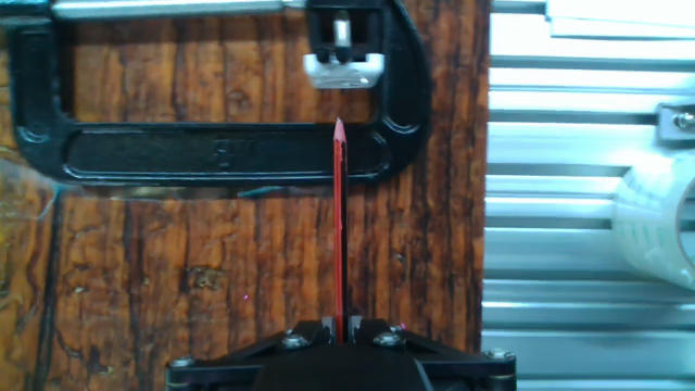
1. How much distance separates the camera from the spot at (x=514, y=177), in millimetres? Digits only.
374
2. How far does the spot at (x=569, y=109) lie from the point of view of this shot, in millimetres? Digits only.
371
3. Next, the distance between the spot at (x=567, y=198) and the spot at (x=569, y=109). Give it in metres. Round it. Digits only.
0.07
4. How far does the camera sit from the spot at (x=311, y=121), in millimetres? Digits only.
367
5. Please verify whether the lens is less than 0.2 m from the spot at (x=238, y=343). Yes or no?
No.
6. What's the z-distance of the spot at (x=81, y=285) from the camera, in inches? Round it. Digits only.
15
